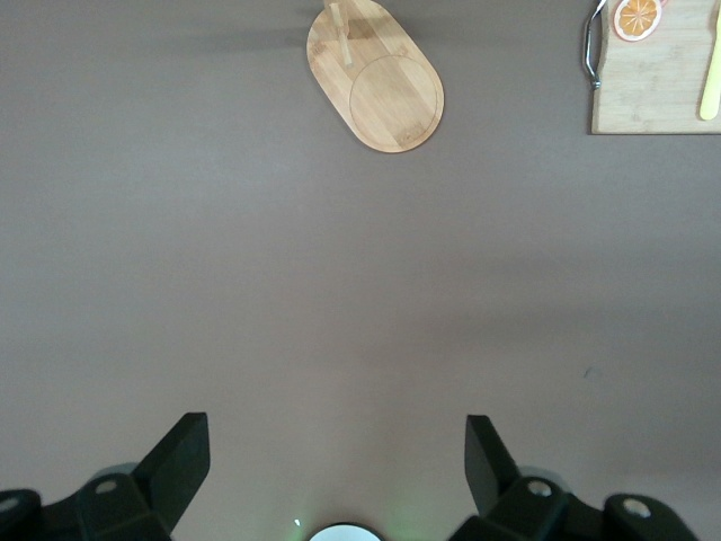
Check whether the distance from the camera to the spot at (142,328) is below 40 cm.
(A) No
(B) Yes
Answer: (A)
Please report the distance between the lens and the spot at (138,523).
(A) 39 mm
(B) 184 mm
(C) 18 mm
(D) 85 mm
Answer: (D)
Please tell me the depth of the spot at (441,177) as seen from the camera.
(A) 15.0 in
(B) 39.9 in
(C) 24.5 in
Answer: (C)
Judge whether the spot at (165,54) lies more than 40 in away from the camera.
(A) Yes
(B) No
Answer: (B)
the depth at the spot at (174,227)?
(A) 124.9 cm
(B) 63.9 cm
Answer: (B)
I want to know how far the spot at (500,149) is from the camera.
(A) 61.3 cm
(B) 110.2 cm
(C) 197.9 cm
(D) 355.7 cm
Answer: (A)
